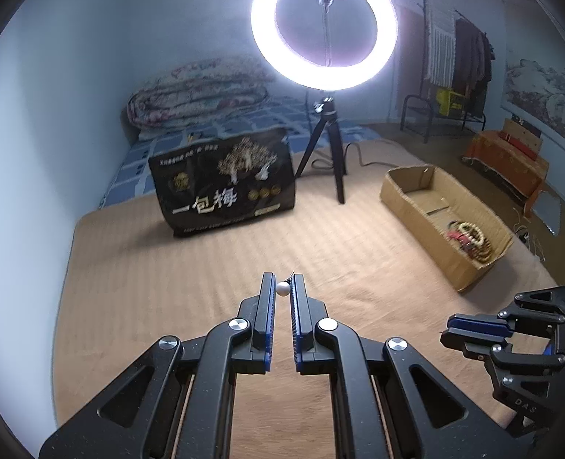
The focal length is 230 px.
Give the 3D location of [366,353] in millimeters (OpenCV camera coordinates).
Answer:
(31, 46, 70)

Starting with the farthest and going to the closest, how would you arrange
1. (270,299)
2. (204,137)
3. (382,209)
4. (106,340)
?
(204,137) → (382,209) → (106,340) → (270,299)

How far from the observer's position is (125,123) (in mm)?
809

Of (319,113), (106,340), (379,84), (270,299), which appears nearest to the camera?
(270,299)

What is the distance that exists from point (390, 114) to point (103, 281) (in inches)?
97.92

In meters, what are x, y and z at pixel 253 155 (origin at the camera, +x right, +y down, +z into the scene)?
(-0.048, -0.120, 0.354)

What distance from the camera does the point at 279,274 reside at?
1.032 feet

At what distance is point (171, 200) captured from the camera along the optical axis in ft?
1.102

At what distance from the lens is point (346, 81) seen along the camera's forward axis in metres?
0.326

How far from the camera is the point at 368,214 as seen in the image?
404mm

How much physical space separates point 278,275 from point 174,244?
0.192 meters

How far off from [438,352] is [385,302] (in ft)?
0.349

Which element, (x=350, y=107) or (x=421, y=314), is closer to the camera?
(x=421, y=314)

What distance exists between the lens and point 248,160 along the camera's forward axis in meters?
0.355

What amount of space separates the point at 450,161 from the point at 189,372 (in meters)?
1.925

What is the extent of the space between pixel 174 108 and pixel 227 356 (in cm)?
110.0

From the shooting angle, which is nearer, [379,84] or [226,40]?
[226,40]

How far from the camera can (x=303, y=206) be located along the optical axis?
42.9 centimetres

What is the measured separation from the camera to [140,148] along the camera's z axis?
0.824 metres

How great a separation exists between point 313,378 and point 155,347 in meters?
0.202

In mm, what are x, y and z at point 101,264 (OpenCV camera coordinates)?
(-338, 69, 321)

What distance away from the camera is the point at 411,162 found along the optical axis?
22.67 inches

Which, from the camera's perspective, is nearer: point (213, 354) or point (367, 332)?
point (213, 354)
